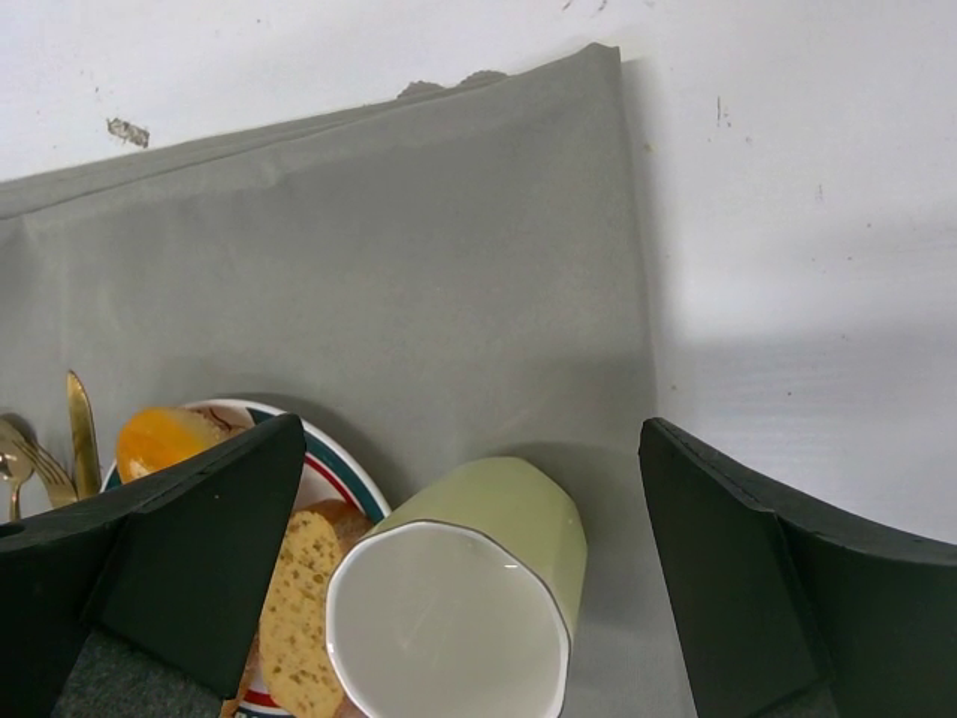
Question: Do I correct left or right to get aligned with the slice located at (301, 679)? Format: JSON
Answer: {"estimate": "left"}

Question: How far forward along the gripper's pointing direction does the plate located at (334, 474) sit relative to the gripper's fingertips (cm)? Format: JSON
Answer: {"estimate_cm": 6.3}

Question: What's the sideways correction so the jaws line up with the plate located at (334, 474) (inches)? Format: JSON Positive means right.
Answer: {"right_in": -2.9}

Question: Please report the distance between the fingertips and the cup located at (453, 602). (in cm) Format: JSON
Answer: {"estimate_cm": 7.7}

